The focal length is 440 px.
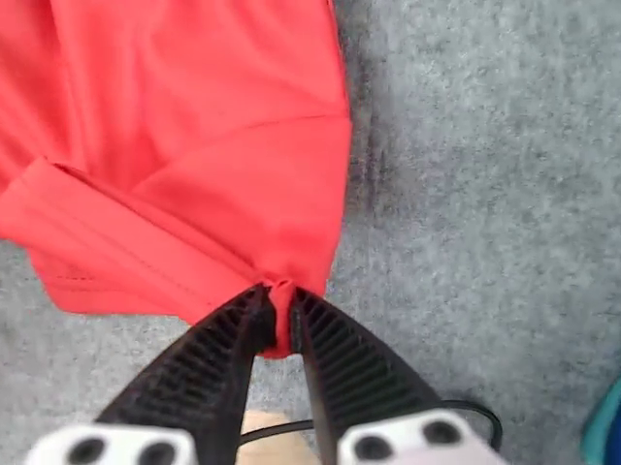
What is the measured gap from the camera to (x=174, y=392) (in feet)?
0.288

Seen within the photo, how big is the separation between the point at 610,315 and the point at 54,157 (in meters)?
0.249

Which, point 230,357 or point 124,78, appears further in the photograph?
point 124,78

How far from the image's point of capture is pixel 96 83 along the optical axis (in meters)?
0.173

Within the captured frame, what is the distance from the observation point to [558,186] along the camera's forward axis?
19.1 centimetres

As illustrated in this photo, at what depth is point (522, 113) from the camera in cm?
18.6

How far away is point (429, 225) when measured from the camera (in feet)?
0.636

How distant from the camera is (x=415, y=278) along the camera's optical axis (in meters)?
0.198

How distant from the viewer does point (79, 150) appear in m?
0.178

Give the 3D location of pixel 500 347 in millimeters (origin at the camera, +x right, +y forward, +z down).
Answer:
(89, 202, 55)

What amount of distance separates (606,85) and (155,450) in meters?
0.208

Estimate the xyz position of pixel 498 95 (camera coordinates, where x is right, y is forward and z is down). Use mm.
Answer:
(80, 183, -55)

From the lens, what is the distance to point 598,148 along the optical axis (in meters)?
0.190

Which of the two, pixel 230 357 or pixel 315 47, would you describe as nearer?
pixel 230 357

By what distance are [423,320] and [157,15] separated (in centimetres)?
16.9

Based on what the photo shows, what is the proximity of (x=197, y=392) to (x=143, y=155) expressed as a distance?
0.119 metres

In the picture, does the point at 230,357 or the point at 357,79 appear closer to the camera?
the point at 230,357

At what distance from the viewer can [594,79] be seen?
0.594 ft

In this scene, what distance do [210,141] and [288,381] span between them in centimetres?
11.6

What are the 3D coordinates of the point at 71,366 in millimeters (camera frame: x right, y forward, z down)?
(-111, 210, 66)

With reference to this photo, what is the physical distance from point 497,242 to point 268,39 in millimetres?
129
